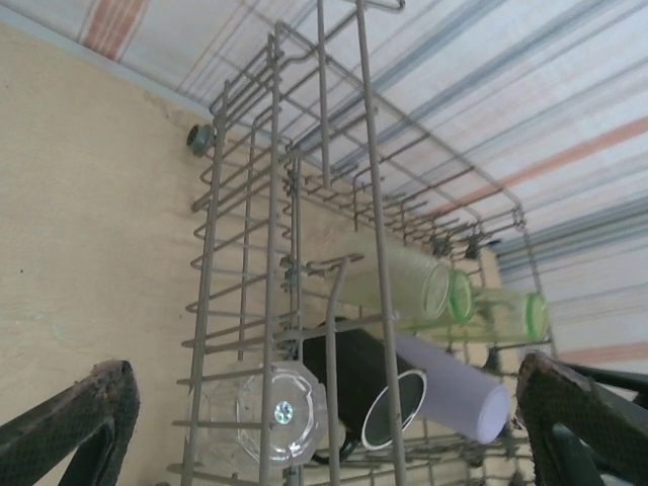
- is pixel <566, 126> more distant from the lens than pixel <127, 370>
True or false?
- True
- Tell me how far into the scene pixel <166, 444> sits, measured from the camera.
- Approximately 0.317 m
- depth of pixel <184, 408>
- Approximately 0.337 m
